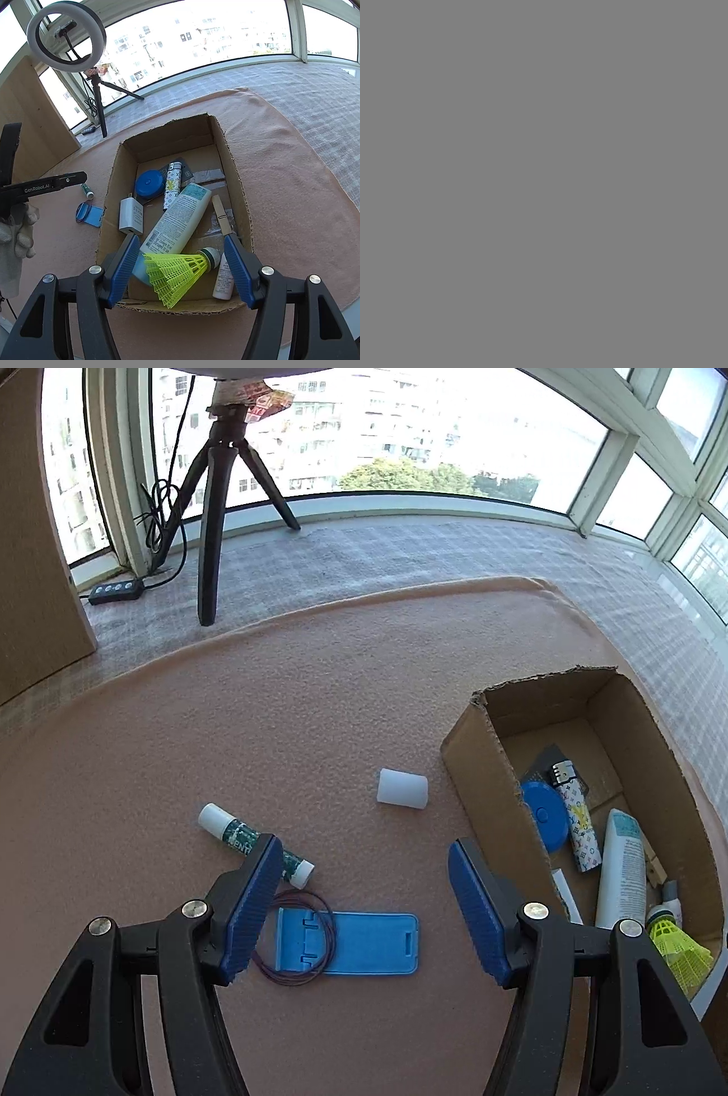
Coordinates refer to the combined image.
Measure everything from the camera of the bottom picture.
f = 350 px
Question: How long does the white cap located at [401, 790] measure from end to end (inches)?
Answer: Best guess, 1.3 inches.

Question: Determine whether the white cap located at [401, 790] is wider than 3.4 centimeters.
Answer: no

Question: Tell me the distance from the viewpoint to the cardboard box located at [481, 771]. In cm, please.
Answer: Roughly 19.2 centimeters.

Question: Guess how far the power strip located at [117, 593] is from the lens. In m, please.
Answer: The depth is 0.272 meters.

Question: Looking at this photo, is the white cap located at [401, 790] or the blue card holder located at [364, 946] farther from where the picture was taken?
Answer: The white cap is more distant.

